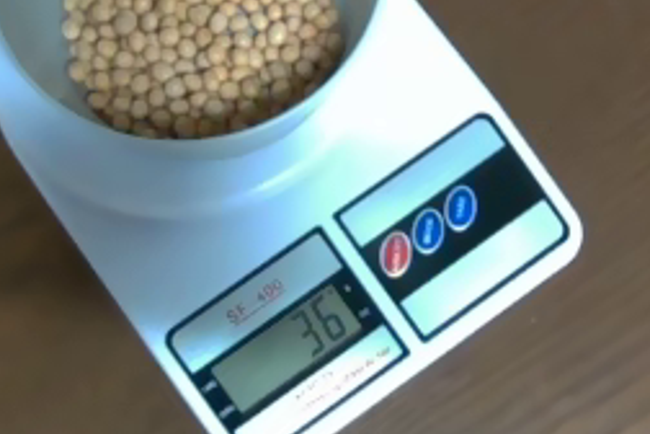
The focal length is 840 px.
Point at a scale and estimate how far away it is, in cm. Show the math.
Position in the image: (308, 257)
Edges: (88, 259), (429, 21)
Span in the image = sqrt((429 - 88)^2 + (259 - 21)^2) = 416 px
Physical span: about 15.0 cm
Distance from the camera = focal length * physical span / span in the image = 840 * 15.0 / 416 = 30.3 cm
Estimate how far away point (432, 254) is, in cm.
29.9
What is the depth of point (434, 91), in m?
0.30
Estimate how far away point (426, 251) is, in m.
0.30
